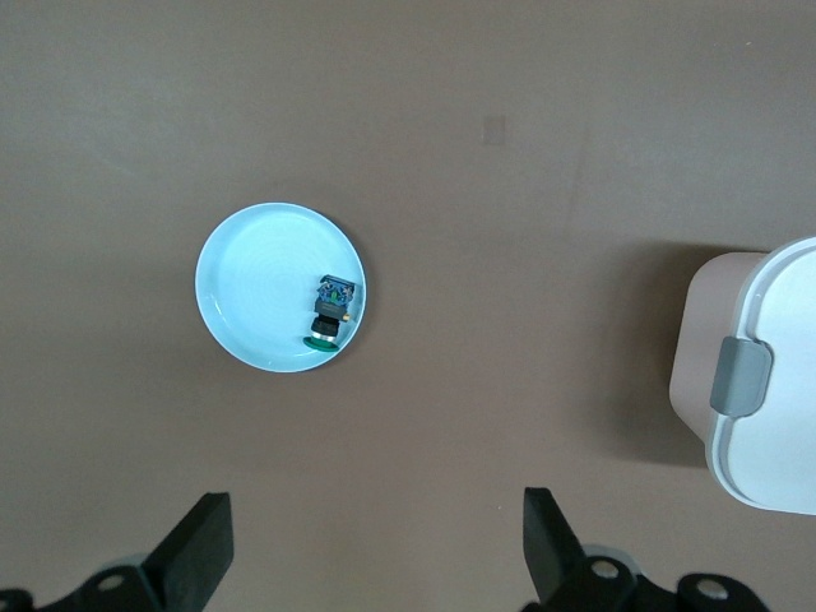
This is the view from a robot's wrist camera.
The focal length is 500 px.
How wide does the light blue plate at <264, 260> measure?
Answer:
I'd estimate 7.2 in.
